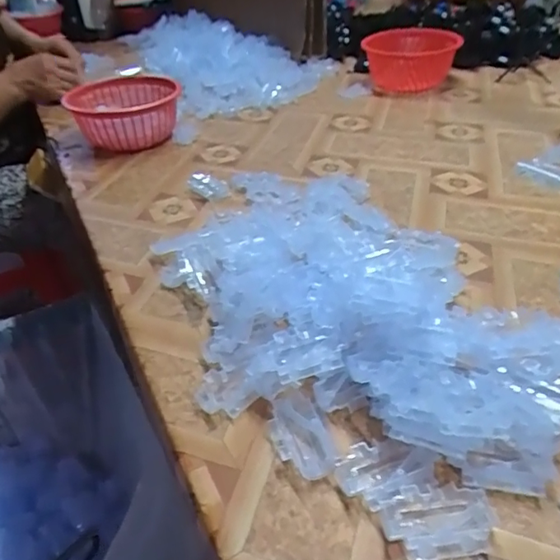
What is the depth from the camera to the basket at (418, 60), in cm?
95.7
